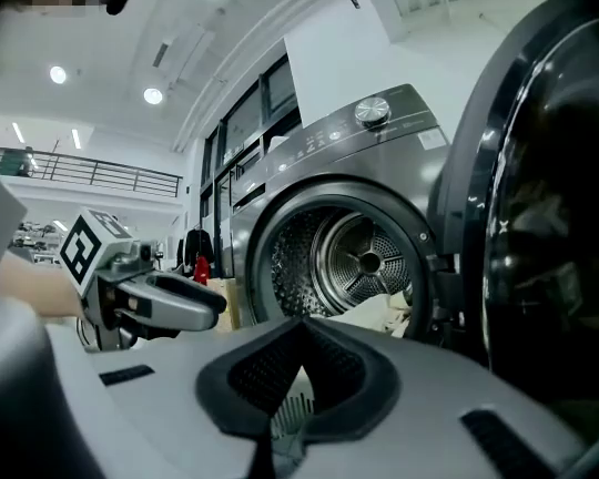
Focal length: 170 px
Operator: Depth estimate for the surface at (374,136), please. (in centimeters) Number only.
Robot: 25.3
Operator: Which sits in front relative to the camera, the surface at (305,90) or the surface at (415,316)?
Robot: surface at (415,316)
Operator: Estimate the distance between the camera and the surface at (196,318). (in centimeters) Number only.
Robot: 13.3
Operator: Of the surface at (190,155) and the surface at (343,212), which lies nearer to the camera?
Robot: surface at (343,212)
Operator: what depth is the surface at (429,149) at
(in centimeters) Number only.
Robot: 20.4
